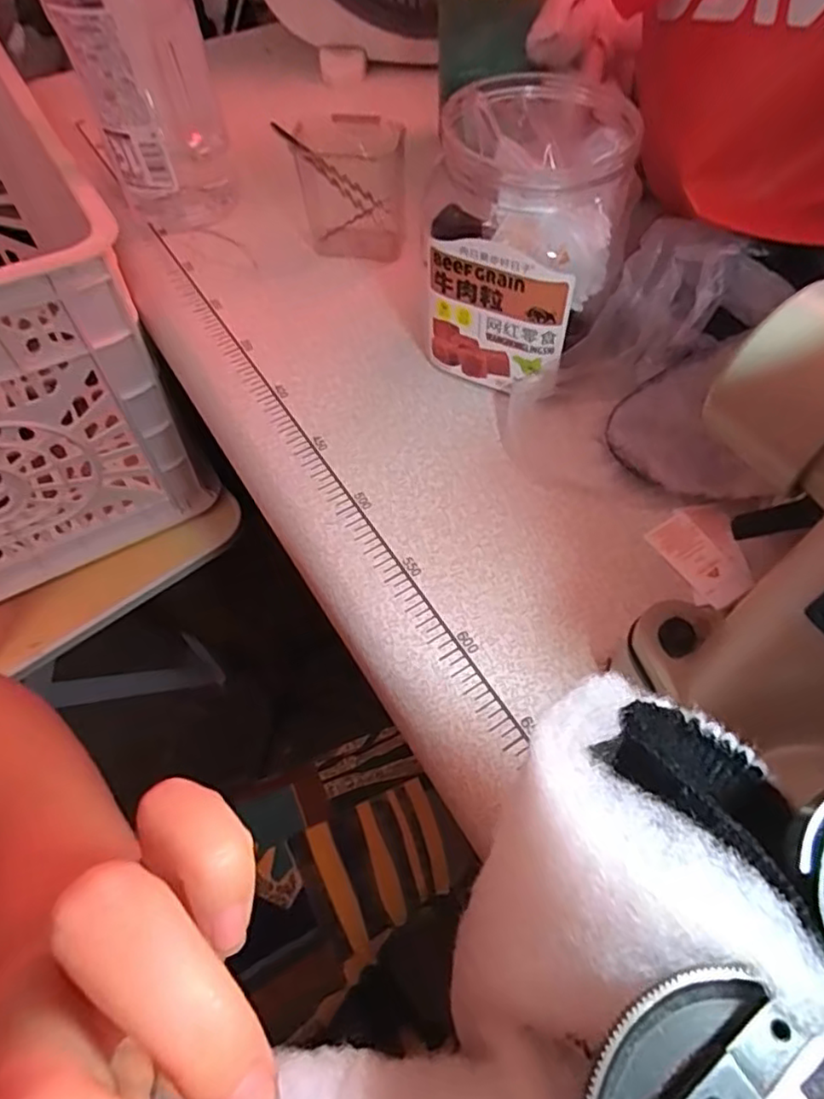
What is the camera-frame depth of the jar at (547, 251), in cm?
34.0
